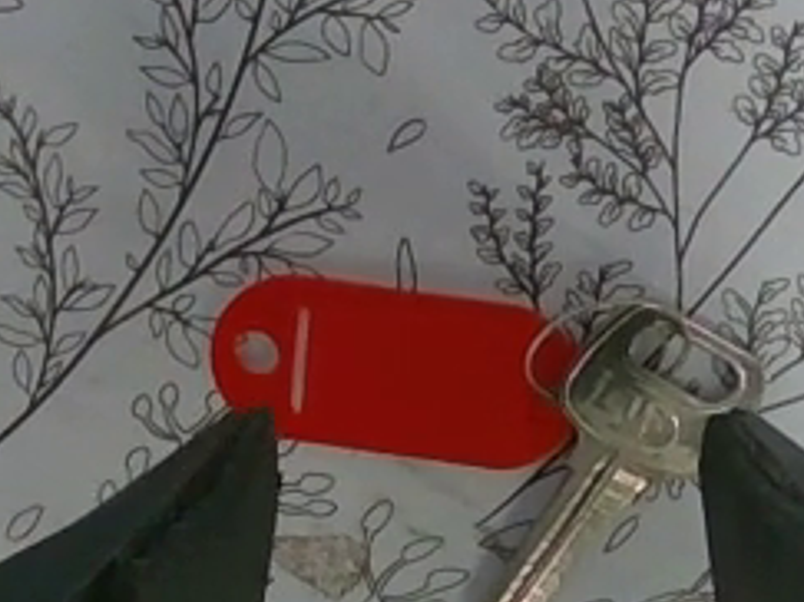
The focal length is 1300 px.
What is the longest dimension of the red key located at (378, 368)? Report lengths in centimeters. My estimate is 4.5 cm.
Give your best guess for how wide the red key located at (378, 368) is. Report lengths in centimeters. I'd put it at 2.1 cm.
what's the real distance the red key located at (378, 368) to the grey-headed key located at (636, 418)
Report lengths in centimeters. Close to 3.4 cm.
